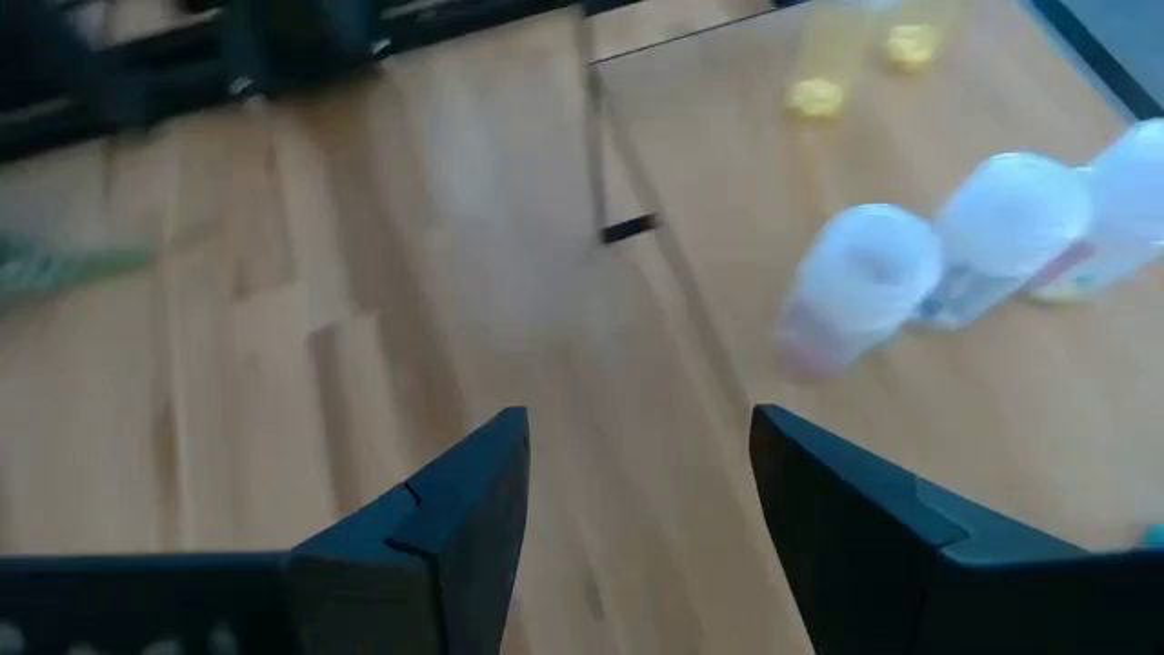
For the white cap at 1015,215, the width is 4.3 cm.
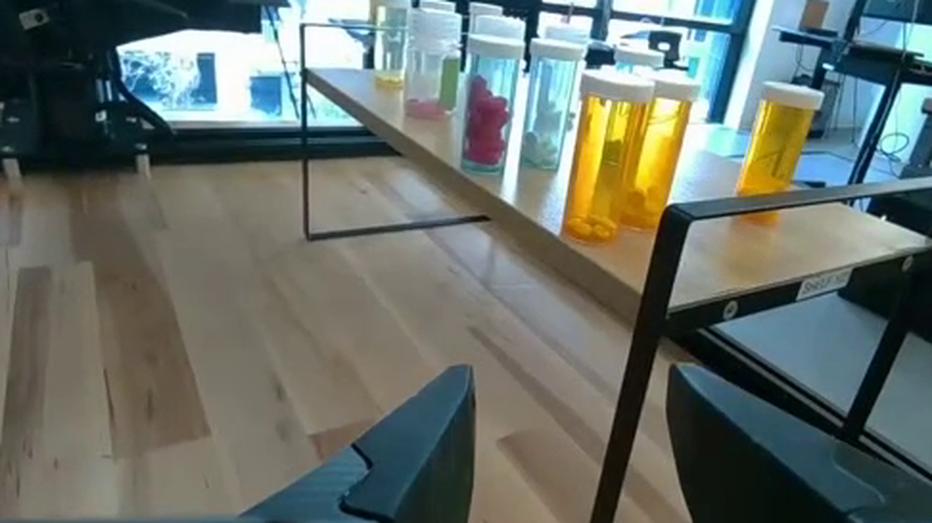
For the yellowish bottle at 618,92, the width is 2.4 cm.
